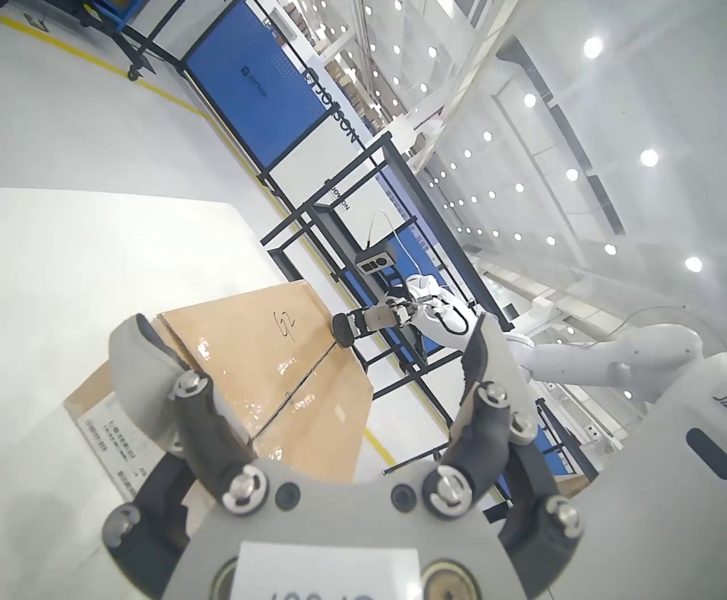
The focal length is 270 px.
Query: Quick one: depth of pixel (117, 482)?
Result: 23.7 cm
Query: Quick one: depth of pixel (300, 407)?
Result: 28.4 cm
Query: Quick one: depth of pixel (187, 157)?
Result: 204.2 cm
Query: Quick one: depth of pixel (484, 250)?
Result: 596.7 cm
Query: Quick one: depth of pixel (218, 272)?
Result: 56.6 cm
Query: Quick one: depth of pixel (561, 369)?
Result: 56.4 cm
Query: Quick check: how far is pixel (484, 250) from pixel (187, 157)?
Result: 581.0 cm
